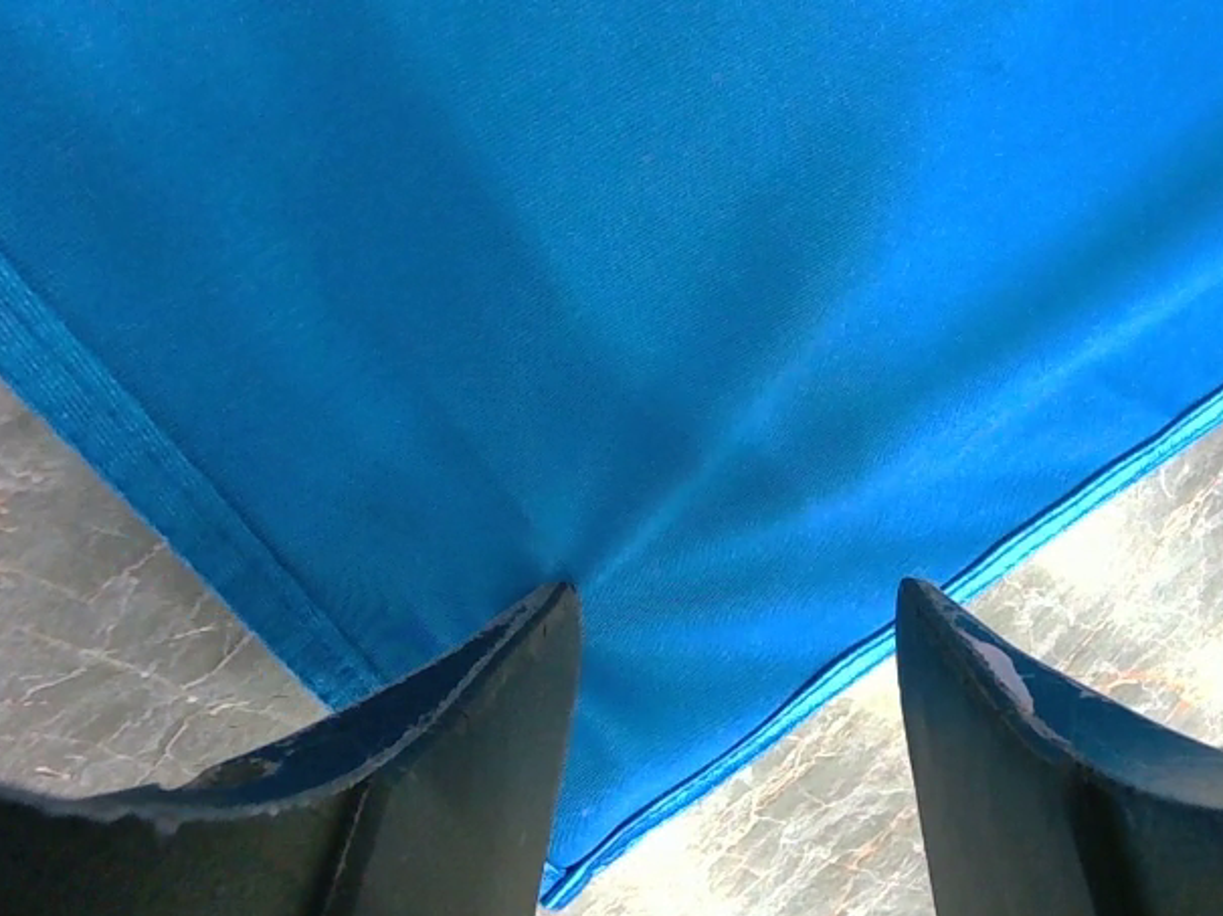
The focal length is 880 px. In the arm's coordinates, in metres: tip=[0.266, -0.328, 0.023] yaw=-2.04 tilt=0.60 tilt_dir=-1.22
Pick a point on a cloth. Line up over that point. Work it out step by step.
Cloth: at (694, 304)
Spot straight below the gripper: (697, 559)
Error right in the picture ≈ 0.000 m
Error up in the picture ≈ 0.047 m
Picture right, in the arm's axes = (cos(yaw), sin(yaw)) = (cos(-2.04), sin(-2.04)) = (-0.452, -0.892)
Picture up, in the arm's axes = (-sin(yaw), cos(yaw)) = (0.892, -0.452)
Move = error right × picture right + error up × picture up = 0.000 × (-0.452, -0.892) + 0.047 × (0.892, -0.452) = (0.042, -0.021) m
New position = tip + move = (0.266, -0.328) + (0.042, -0.021) = (0.308, -0.349) m
Distance to move = √(0.042² + (-0.021)²) = 0.047 m
Lined up before the move (within 0.02 m)? 0.047 ≥ 0.02, so no
